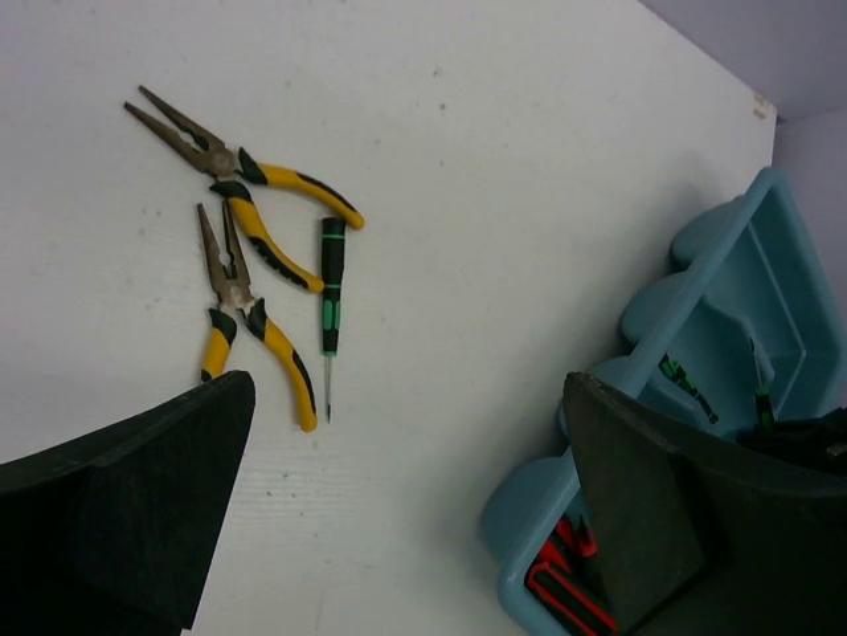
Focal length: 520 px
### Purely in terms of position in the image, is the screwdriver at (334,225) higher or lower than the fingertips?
Higher.

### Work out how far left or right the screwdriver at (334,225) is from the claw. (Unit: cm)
5.8 cm left.

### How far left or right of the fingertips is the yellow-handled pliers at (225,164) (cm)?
12.1 cm left.

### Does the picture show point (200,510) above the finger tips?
No.

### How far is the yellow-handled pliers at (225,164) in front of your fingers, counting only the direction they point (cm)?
20.1 cm.

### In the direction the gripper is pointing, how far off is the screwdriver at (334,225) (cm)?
19.8 cm.

